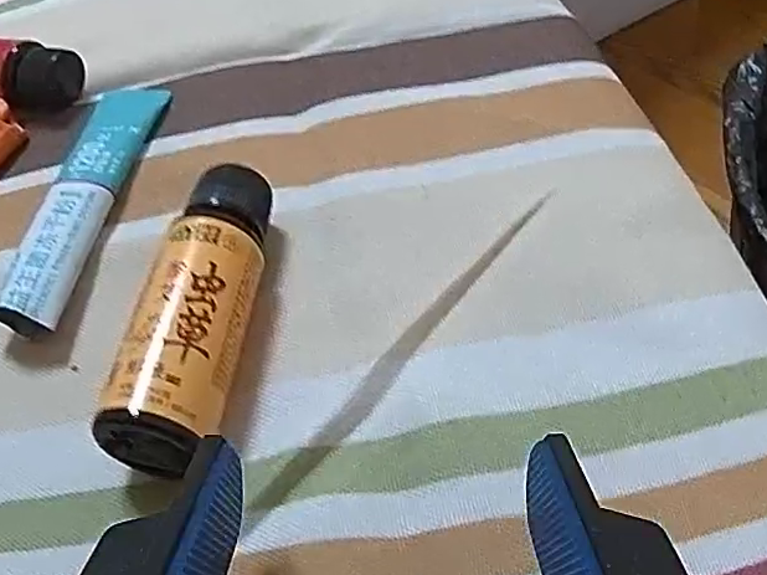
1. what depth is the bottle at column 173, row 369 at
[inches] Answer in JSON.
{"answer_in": 5.4}
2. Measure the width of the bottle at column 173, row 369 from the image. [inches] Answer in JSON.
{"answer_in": 0.9}
